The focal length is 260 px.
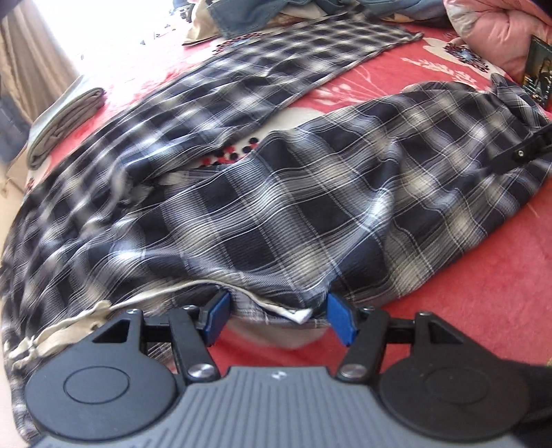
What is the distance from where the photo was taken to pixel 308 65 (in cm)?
30.8

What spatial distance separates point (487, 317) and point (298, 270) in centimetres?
15.7

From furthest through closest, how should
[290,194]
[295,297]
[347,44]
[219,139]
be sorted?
[347,44] → [219,139] → [290,194] → [295,297]

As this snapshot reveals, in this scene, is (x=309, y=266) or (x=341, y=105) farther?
(x=341, y=105)

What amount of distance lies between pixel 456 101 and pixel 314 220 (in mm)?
236

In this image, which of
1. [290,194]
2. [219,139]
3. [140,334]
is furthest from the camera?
[219,139]

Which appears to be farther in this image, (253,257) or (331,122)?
(331,122)

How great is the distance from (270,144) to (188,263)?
0.376 ft

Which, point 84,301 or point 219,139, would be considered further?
point 219,139

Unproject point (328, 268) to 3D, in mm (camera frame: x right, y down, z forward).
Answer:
(32, 20, 164)

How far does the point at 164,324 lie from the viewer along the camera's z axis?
9.2 cm

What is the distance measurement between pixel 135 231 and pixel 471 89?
16.74 inches

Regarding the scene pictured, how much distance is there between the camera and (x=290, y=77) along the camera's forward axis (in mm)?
300

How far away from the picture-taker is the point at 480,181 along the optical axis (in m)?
0.178

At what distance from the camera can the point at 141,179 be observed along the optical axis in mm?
219

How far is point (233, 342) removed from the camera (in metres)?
0.163

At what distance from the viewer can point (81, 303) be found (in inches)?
6.99

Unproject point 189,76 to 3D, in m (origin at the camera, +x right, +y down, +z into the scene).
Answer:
(-0.151, -0.277, 0.367)

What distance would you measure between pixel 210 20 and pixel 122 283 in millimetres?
669

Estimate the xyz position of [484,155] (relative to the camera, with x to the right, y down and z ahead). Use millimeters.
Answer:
(210, -83, 192)

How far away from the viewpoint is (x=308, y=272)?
16.5 cm

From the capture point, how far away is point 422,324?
8.1 cm

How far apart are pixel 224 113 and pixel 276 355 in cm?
26.0
